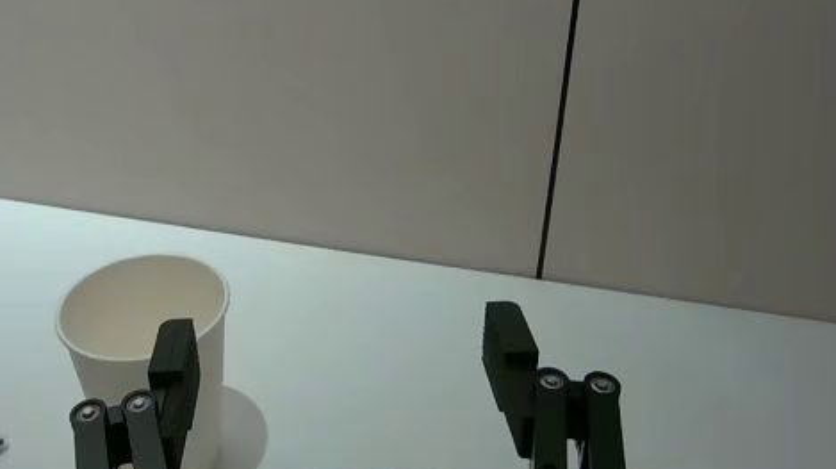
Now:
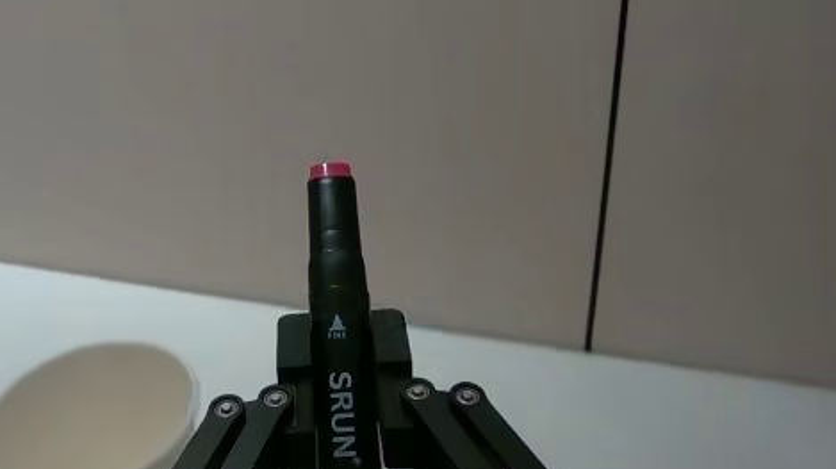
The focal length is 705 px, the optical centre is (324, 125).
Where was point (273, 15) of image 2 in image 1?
[311, 52]
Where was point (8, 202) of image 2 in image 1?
[63, 202]
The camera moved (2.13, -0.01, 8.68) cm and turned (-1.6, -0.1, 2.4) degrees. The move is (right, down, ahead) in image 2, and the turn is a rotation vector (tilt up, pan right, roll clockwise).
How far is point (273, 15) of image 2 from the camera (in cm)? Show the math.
In image 1: (311, 52)
Lens distortion: small
With the camera's turn undone = (311, 52) rotated by (1.6, 0.1, -2.4) degrees = (309, 33)
Parallax in x = 309 - 273 = 36 px
Pixels from centre = 309 - 324 = -15 px
Depth = (focal length * move right - pixels from centre * move ahead) / parallax = (705 * 2.13 - (-15) * 8.68) / 36 = (1501.65 - (-130.2)) / 36 = 1631.85 / 36 = 45.3 cm
